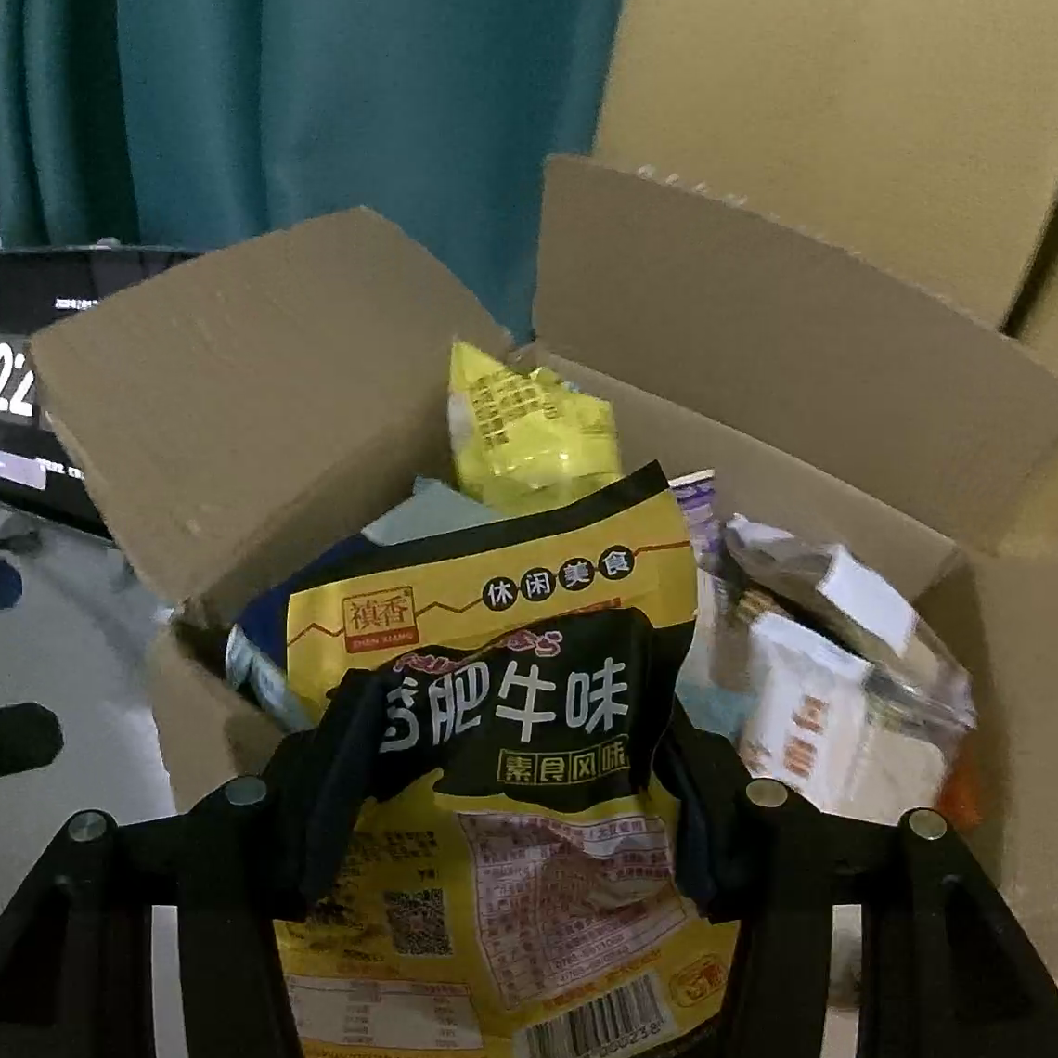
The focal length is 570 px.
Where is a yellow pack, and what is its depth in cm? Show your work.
Pixel: (522, 427)
Edge pixels: (449, 432), (614, 416)
Apparent size = sqrt((614 - 449)^2 + (432 - 416)^2) = 166 px
Real size: about 6.9 cm
Distance = focal length * real size / apparent size = 570 * 6.9 / 166 = 23.7 cm
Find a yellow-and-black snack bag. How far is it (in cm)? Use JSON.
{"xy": [504, 668], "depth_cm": 11.2}
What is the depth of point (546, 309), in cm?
29.7
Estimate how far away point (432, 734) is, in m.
0.105
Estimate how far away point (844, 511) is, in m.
0.266
